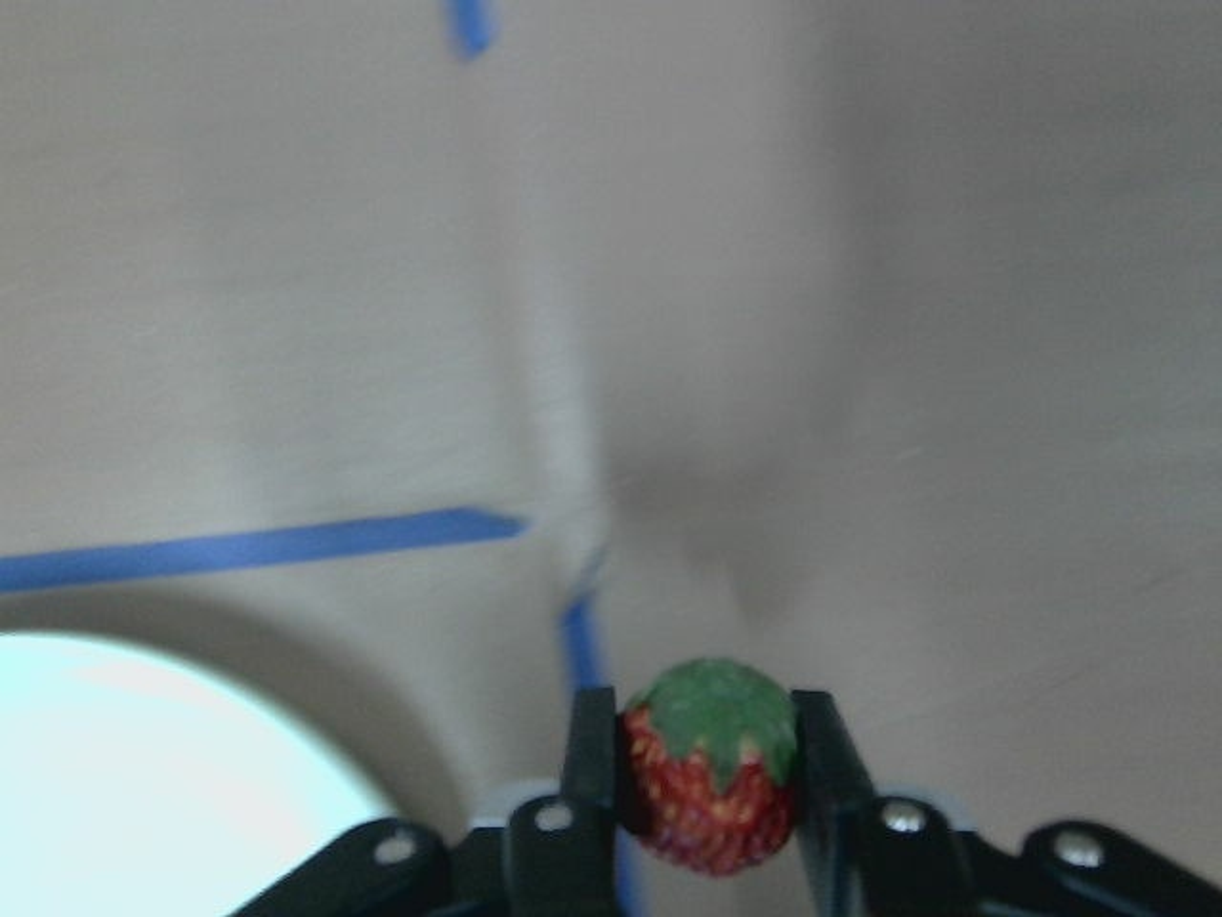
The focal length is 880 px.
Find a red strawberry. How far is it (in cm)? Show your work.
Position in the image: (711, 726)
Endpoints: (709, 660), (709, 872)
Size in pixels = 872 - 660 = 212 px
Actual size ≈ 3.3 cm
Depth = focal length × actual size / size in pixels = 880 × 3.3 / 212 = 13.7 cm
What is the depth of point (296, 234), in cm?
21.7
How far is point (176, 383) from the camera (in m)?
0.223
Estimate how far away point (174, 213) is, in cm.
21.7
